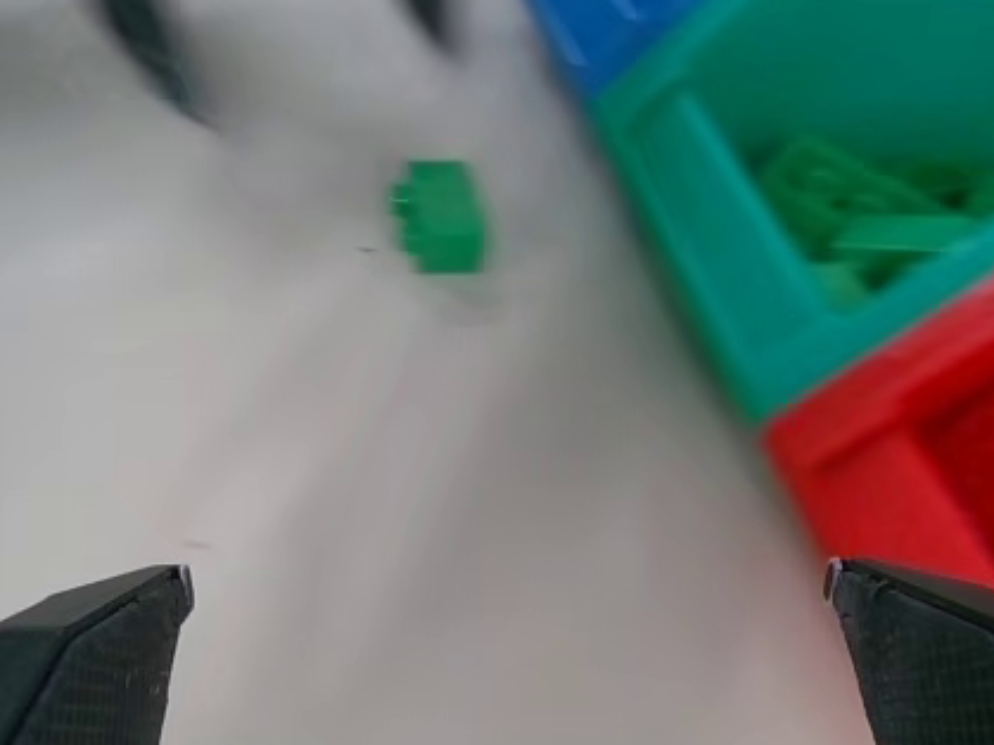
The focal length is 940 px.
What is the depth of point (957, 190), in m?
0.289
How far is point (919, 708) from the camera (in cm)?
8.4
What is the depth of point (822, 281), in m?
0.233
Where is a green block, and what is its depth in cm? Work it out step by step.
Position in the image: (432, 202)
Edge pixels: (394, 217), (485, 217)
Apparent size = 485 - 394 = 91 px
Real size ~ 2.6 cm
Depth = focal length * real size / apparent size = 940 * 2.6 / 91 = 26.9 cm
